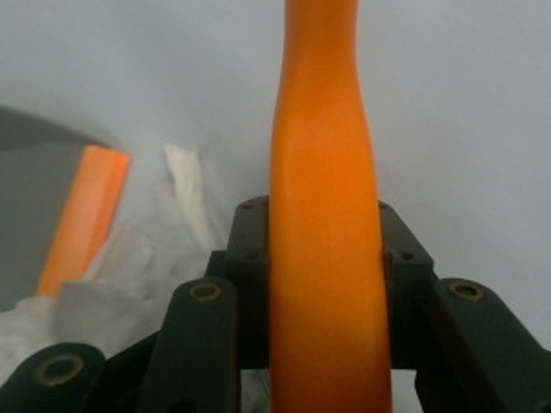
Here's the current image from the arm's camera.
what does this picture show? it's a close-up of a dark gripper around a long orange object, with some crumpled white stuff and a grey and orange item on a pale surface behind it.
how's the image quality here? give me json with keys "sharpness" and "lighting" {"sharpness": "a bit soft and grainy", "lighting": "dim and fairly even"}
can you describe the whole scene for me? a smooth orange object stands upright in the middle of the view, between the dark jaws of a gripper. off to the left there's some crumpled whitish material next to a grey surface with an orange piece on it. the background is a plain pale grey surface.
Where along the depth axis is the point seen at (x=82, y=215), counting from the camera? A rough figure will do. 16 cm
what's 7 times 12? 7 times 12 is 84.
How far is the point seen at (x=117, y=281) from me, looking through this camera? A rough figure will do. 14 cm
